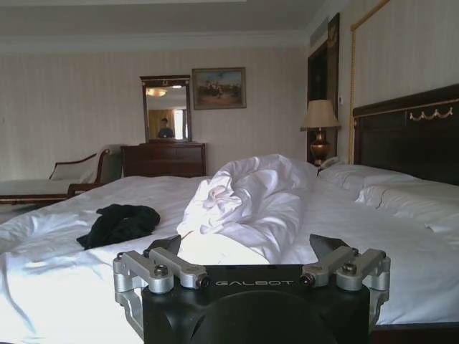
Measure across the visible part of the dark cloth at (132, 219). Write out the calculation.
Physical size ≈ 26.0 cm
Opposite edges: (91, 228), (158, 214)
Size in pixels = sqrt((158 - 91)^2 + (228 - 214)^2) = 68 px
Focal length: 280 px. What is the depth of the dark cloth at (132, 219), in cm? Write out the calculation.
Distance from the camera = focal length * physical size / size in pixels = 280 * 26.0 / 68 = 107.1 cm
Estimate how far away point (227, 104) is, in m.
4.300
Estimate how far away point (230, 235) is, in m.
0.806
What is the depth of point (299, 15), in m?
3.650
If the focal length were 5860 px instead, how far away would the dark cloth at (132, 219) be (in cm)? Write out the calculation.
Distance from the camera = focal length * physical size / size in pixels = 5860 * 26.0 / 68 = 2240.6 cm
